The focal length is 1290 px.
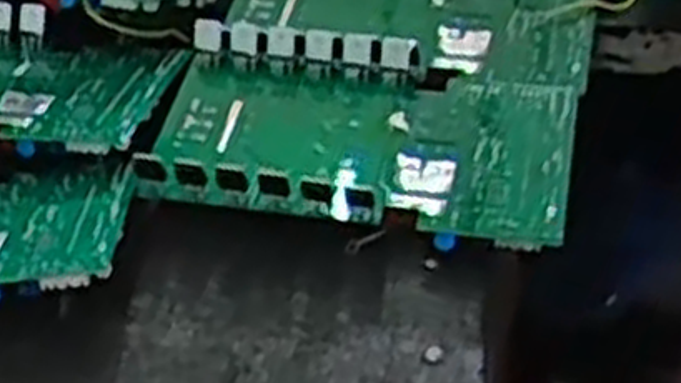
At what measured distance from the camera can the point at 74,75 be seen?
0.77 m

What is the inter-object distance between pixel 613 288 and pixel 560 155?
37.0cm

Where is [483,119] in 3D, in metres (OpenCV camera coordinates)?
(0.079, -0.040, 0.716)

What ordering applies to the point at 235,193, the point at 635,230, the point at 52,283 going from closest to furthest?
the point at 52,283 → the point at 235,193 → the point at 635,230

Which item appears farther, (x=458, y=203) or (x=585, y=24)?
(x=585, y=24)

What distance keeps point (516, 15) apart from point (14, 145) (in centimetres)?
31.1

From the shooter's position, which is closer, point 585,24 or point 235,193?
point 235,193

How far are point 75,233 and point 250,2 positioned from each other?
0.786ft

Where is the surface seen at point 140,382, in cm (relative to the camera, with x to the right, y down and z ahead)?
(-10.0, 9.5, 64.2)

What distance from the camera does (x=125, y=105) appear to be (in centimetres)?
73.5

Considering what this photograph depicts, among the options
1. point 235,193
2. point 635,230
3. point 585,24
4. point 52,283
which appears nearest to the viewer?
point 52,283

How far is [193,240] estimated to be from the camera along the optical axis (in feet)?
2.27

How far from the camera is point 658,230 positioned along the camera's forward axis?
1.12 m

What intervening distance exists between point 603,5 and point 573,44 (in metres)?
0.05

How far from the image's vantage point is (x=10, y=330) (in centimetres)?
66.1

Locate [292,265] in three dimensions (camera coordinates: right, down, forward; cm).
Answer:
(-2.6, 3.9, 68.2)

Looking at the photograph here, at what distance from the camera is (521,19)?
78.6 cm

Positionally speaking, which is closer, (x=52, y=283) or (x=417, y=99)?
(x=52, y=283)

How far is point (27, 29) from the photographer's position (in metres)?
0.80

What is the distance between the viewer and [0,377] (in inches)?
25.63

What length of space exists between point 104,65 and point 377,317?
242mm

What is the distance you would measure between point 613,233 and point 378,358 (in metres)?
0.51

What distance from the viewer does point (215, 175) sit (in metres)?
0.68
